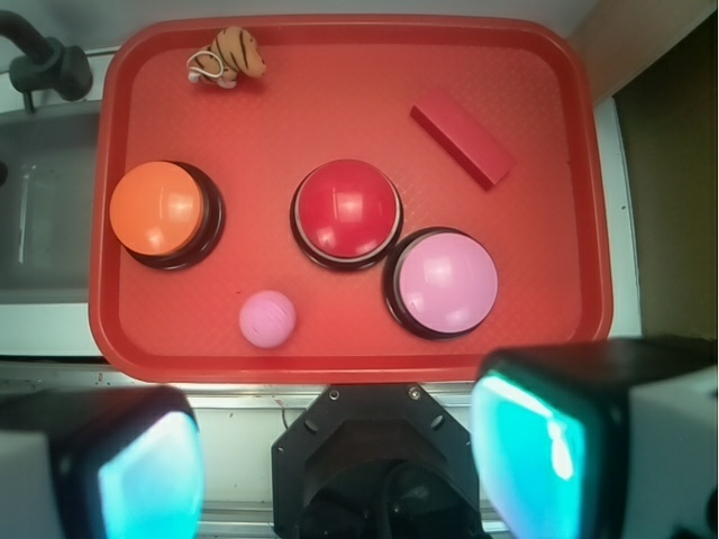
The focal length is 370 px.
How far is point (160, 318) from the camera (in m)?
0.289
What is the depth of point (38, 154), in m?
0.314
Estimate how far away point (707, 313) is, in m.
0.237
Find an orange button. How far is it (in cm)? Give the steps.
Position in the image: (155, 204)
Endpoints: (156, 162), (156, 255)
Size in pixels = 255 - 162 = 93 px
Actual size ≈ 6.9 cm
Depth = focal length × actual size / size in pixels = 370 × 6.9 / 93 = 27.5 cm
